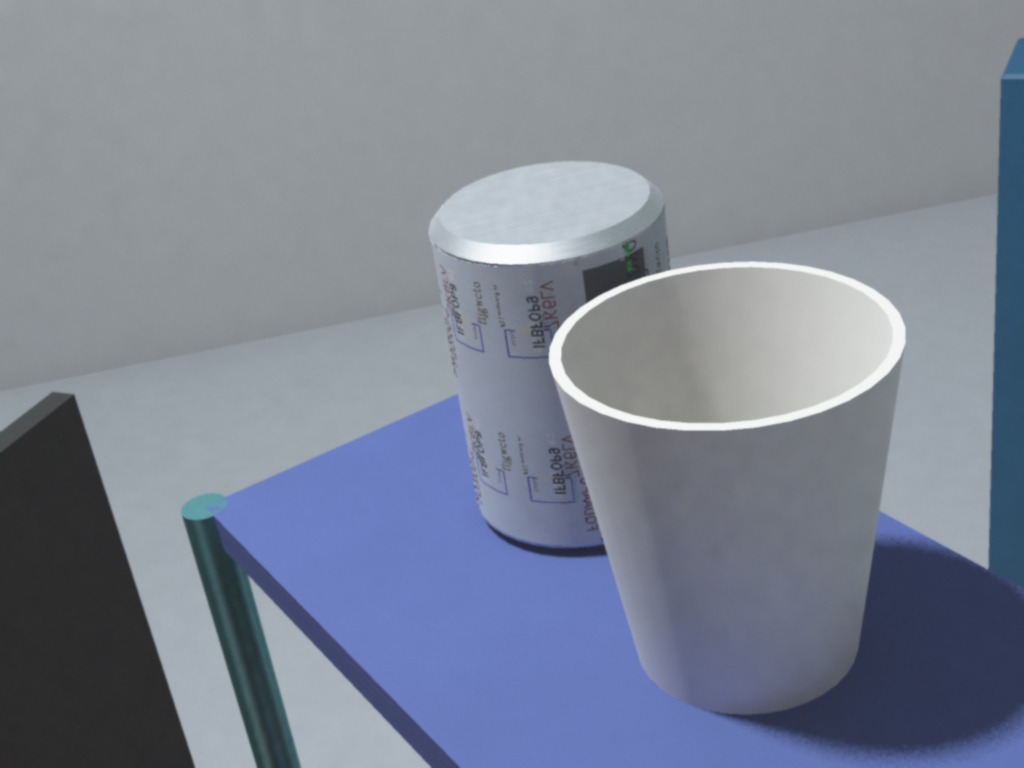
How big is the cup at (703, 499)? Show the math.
Real size ≈ 12.4 cm
Endpoints: (673, 696), (740, 263)
Size in pixels = sqrt((740 - 673)^2 + (696 - 263)^2) = 438 px
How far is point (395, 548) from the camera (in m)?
0.49
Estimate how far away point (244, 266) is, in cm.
406.4
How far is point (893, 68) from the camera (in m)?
4.12
